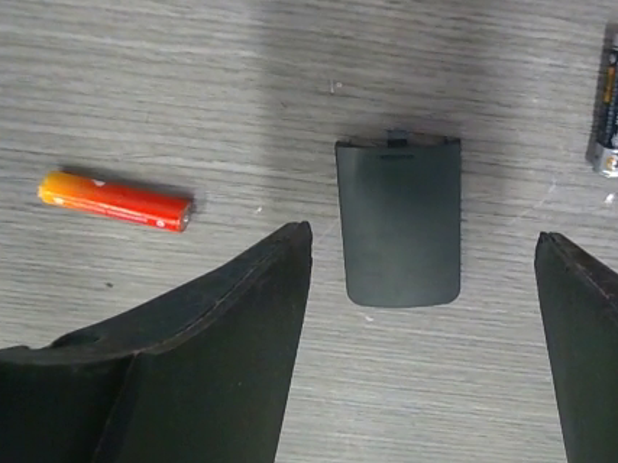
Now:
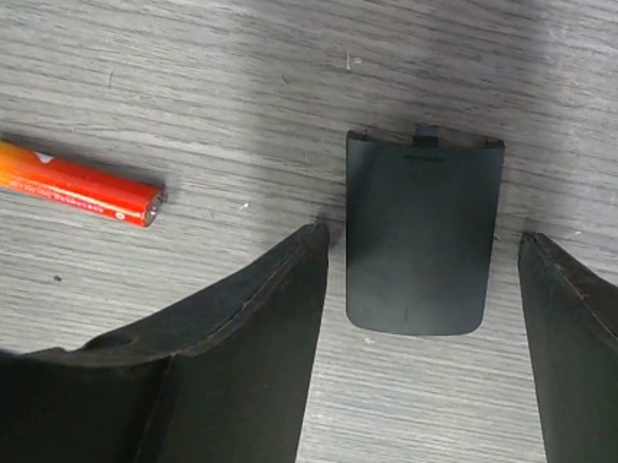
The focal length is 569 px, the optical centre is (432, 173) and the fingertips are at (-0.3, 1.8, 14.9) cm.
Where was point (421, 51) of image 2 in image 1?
[387, 73]
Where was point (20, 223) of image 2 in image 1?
[79, 240]
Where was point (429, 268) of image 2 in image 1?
[411, 250]
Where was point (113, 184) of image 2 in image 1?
[153, 200]
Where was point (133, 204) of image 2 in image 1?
[170, 214]
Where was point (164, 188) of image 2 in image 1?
[193, 200]
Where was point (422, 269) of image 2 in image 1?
[405, 251]
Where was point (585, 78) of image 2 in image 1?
[518, 83]
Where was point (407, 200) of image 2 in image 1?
[387, 192]
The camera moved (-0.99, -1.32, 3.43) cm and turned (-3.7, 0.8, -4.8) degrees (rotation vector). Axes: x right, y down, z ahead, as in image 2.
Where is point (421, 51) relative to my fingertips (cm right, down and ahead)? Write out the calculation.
In image 1: (387, 73)
Lens distortion: small
Without the rotation = (387, 73) rotated by (3.7, -0.8, 4.8) degrees = (389, 31)
Shift in x = 389 - 421 = -32 px
Pixels from centre = 389 - 432 = -43 px
Depth = (focal length × move right - pixels from centre × move ahead) / shift = (569 × (-0.99) - (-43) × 3.43) / (-32) = (-563.31 - (-147.49)) / (-32) = -415.82 / (-32) = 13.0 cm
Right of the camera = (x - centre x) × depth / focal length = (421 - 432) × 13.0 / 569 = -0.3 cm
Down from the camera = (y - centre y) × depth / focal length = (51 - 173) × 13.0 / 569 = -2.8 cm
Offset = (right, down, depth) - fingertips = (-0.3, -2.8, 13.0) - (-0.3, 1.8, 14.9) = (0.0, -4.6, -1.9) cm
Between the fingers? no
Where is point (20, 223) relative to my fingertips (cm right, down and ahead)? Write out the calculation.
In image 1: (79, 240)
Lens distortion: small
Without the rotation = (79, 240) rotated by (3.7, -0.8, 4.8) degrees = (66, 173)
Shift in y = 173 - 223 = -50 px
Pixels from centre = 173 - 173 = 0 px
Depth = (focal length × move down - pixels from centre × move ahead) / shift = (569 × (-1.32) - 0 × 3.43) / (-50) = (-751.08 - 0) / (-50) = -751.08 / (-50) = 15.0 cm
Right of the camera = (x - centre x) × depth / focal length = (20 - 432) × 15.0 / 569 = -10.9 cm
Down from the camera = (y - centre y) × depth / focal length = (223 - 173) × 15.0 / 569 = 1.3 cm
Offset = (right, down, depth) - fingertips = (-10.9, 1.3, 15.0) - (-0.3, 1.8, 14.9) = (-10.6, -0.5, 0.1) cm
Between the fingers? no
